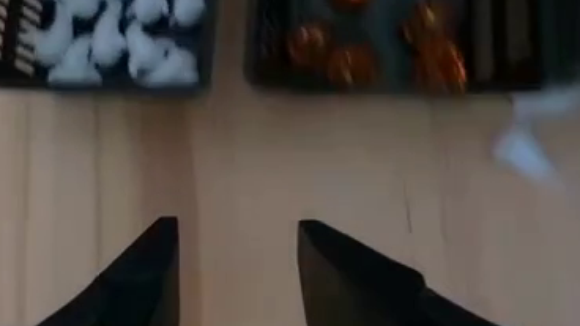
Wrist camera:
For the gripper to line up with the adjoining tray seen at (259, 41), what vertical move in the end effector's frame is needed?
0.029m up.
What is the remaining forward travel for the fingers to reach the adjoining tray seen at (259, 41)?
Approximately 0.110m.
